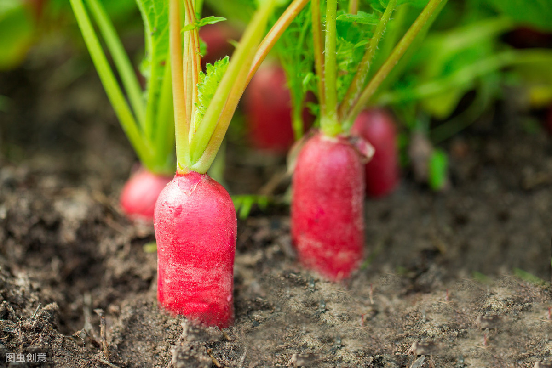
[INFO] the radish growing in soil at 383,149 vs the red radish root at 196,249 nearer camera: the red radish root
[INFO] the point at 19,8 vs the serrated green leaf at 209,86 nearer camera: the serrated green leaf at 209,86
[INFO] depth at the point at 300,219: 25.7 centimetres
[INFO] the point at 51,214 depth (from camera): 27.4 centimetres
